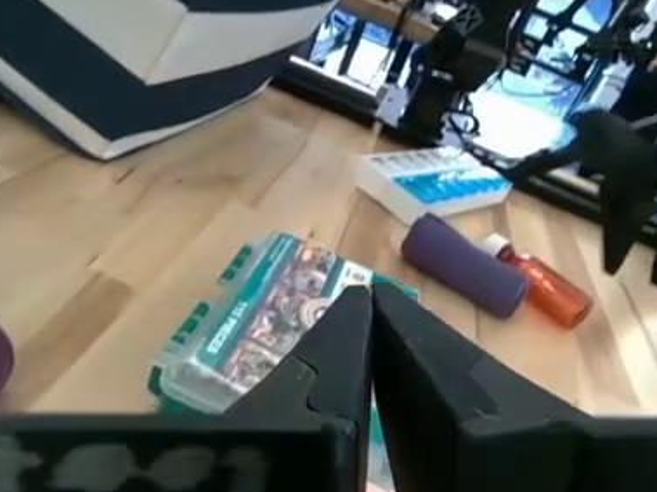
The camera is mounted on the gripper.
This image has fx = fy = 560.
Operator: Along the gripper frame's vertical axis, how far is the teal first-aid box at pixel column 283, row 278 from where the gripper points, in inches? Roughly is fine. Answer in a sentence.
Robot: The TCP, moving up or down in the gripper's own frame to center on the teal first-aid box at pixel column 283, row 278, needs to go 4 in down.
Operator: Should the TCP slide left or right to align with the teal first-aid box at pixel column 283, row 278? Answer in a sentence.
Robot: Relative to my fingers, the teal first-aid box at pixel column 283, row 278 is on my left.
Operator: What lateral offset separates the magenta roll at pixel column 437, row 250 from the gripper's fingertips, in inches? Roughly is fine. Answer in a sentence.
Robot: The lateral move that lines the hand up with the magenta roll at pixel column 437, row 250 is 3 in to the right.
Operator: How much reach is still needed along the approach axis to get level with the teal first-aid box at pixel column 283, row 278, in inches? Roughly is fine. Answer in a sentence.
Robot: Projected onto the approach axis, the distance from the fingertips to the teal first-aid box at pixel column 283, row 278 comes to 8 in.
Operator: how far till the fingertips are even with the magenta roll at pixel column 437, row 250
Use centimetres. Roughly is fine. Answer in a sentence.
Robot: The along-axis distance from the fingertips to the magenta roll at pixel column 437, row 250 works out to 34 cm.
